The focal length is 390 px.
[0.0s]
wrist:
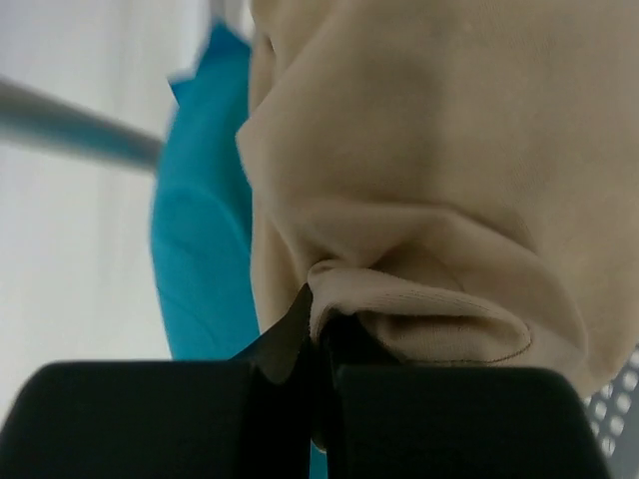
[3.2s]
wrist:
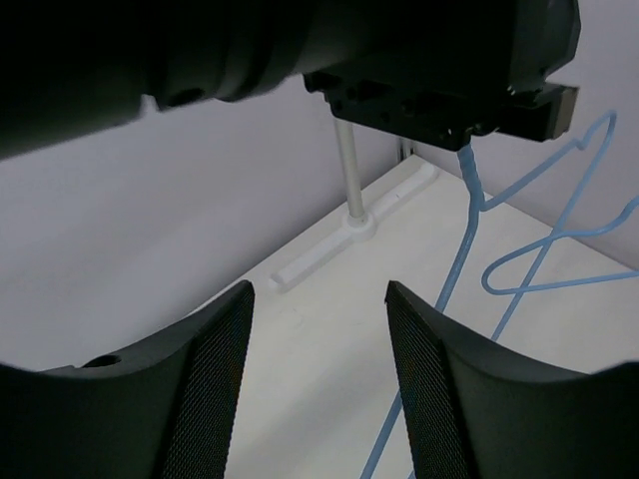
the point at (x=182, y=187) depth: 0.537 m
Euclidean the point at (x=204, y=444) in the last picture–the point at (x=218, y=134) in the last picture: 0.494 m
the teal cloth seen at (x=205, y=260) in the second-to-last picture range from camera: 0.199 m
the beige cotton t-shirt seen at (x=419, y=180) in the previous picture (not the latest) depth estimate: 0.144 m
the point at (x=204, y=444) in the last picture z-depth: 0.091 m
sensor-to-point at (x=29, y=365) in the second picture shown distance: 0.535 m
